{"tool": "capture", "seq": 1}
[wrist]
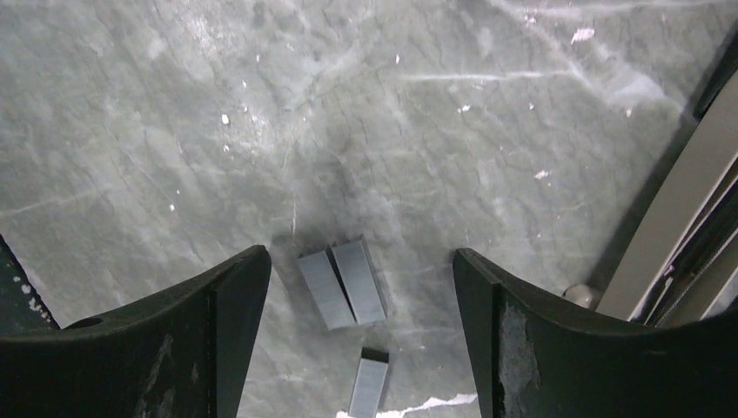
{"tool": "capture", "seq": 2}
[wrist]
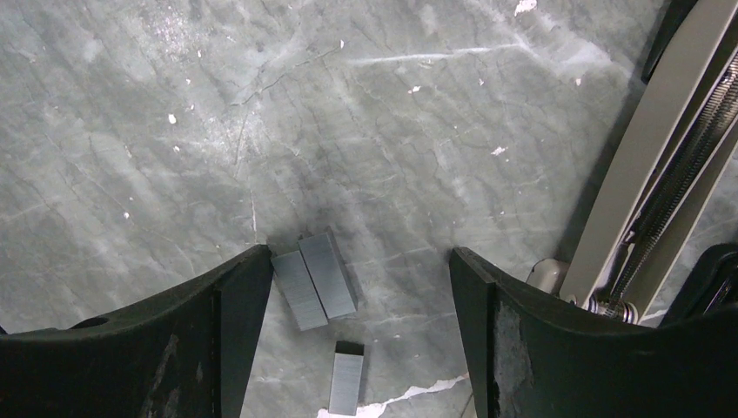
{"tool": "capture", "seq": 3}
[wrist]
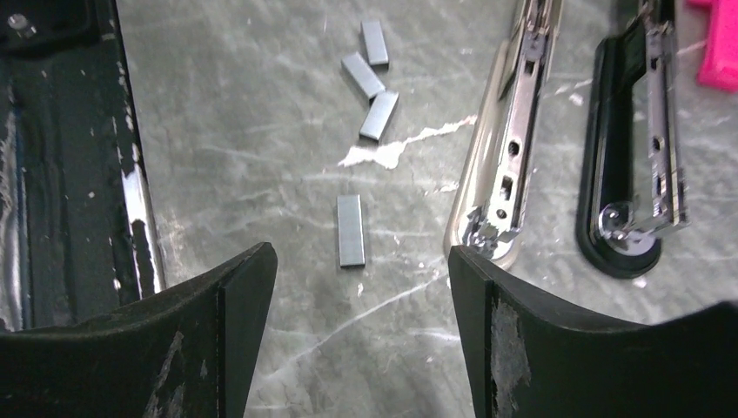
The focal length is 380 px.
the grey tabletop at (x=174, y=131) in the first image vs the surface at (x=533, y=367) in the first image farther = grey tabletop at (x=174, y=131) in the first image
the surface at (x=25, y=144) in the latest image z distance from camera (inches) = 8.2
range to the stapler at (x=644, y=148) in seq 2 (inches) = 4.7
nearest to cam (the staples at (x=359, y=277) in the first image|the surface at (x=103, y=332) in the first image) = surface at (x=103, y=332) in the first image
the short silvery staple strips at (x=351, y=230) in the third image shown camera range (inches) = 7.6
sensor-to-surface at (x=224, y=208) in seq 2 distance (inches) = 5.8
